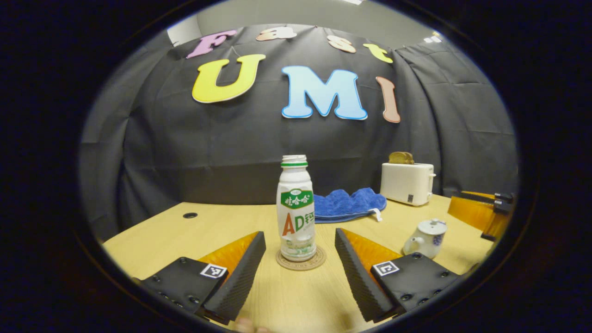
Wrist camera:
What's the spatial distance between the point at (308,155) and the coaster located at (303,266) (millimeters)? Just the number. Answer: 435
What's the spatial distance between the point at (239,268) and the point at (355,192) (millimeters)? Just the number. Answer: 575
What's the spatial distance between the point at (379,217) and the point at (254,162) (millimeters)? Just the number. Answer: 479
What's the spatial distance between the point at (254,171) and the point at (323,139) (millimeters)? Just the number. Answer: 302
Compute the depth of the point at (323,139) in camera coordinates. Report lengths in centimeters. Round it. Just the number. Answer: 56
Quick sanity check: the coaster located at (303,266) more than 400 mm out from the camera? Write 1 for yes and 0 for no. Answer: 0
